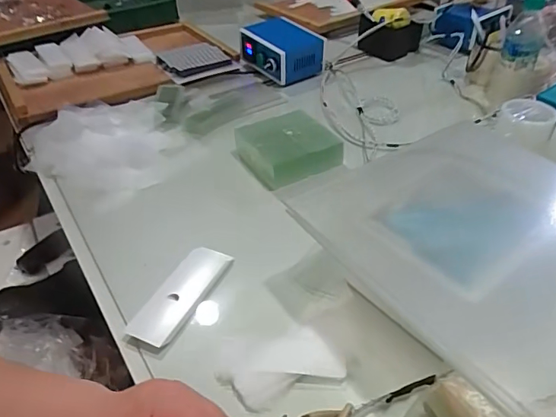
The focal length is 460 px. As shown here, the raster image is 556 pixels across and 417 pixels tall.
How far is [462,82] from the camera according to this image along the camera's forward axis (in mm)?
1035

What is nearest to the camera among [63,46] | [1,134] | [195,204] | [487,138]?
[487,138]

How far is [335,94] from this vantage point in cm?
97.5

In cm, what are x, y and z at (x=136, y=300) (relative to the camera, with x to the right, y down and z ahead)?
(-17.2, 11.2, 56.5)

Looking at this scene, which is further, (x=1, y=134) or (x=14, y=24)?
(x=1, y=134)

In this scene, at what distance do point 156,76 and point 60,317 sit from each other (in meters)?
0.543

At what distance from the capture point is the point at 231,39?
1390mm

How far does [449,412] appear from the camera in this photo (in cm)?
40.5

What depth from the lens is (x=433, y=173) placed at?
571mm

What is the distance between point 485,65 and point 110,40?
0.863 metres

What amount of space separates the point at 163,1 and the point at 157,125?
0.651 meters

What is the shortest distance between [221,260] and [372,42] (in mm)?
769

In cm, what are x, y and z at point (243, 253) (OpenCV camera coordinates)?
(-4.8, 6.2, 64.0)

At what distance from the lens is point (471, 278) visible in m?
0.466

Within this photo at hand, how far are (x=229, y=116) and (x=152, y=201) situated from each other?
0.776 feet

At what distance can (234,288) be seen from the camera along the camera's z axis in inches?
23.09

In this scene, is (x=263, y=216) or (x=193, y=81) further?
(x=193, y=81)

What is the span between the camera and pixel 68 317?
0.764m

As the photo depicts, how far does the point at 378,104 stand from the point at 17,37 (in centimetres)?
86.2

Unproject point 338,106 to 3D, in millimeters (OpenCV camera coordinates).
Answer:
(127, -212, 944)

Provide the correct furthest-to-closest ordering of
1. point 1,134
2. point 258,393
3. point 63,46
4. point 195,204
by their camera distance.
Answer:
point 1,134 → point 63,46 → point 195,204 → point 258,393

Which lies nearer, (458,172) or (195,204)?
(458,172)

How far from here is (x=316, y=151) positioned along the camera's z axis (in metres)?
0.747
